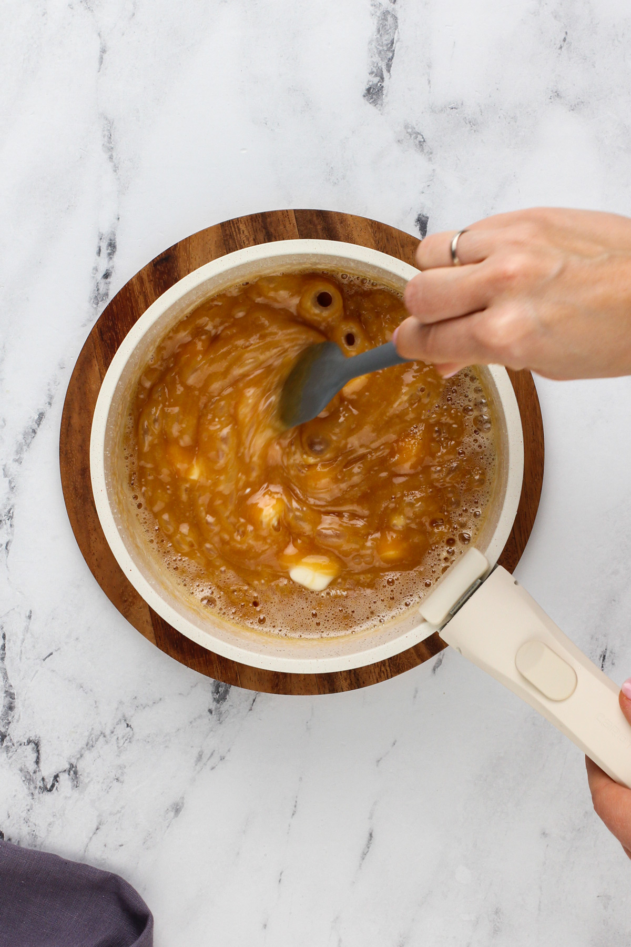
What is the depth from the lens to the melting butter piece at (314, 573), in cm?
80.9
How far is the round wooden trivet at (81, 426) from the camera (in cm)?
79.7
